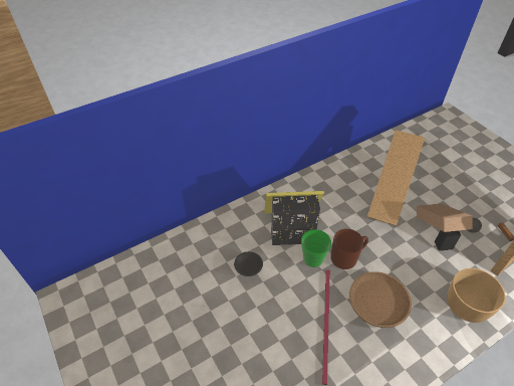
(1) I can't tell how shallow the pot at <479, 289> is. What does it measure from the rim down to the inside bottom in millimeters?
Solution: 62
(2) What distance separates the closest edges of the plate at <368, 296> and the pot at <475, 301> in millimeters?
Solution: 94
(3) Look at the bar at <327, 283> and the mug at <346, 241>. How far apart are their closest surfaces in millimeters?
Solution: 24
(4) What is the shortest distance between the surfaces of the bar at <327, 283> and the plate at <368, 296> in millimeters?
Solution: 49
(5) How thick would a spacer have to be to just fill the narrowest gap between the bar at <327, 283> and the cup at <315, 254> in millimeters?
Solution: 21
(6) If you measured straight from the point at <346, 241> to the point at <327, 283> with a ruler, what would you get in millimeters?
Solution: 135
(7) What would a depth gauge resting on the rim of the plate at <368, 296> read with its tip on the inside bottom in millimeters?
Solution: 15
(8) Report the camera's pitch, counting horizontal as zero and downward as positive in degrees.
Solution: 48
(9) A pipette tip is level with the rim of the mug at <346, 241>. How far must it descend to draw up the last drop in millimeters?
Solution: 79
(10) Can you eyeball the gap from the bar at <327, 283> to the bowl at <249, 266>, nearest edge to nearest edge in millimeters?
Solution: 167
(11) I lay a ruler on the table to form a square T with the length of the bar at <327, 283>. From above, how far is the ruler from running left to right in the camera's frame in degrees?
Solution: 8
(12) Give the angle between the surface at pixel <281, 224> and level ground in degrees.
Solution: 90
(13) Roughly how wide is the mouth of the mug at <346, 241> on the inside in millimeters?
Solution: 75
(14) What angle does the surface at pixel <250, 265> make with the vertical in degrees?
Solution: 89
